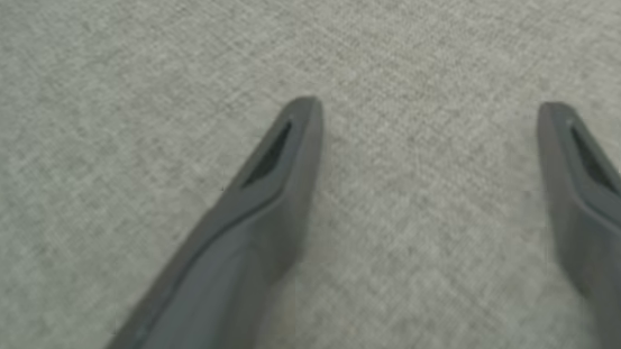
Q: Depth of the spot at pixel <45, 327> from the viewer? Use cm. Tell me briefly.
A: About 9.9 centimetres from the camera.
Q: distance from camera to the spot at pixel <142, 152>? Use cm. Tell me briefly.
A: About 11.7 centimetres from the camera.
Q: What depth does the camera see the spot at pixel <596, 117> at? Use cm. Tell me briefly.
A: It's about 10.2 centimetres away.
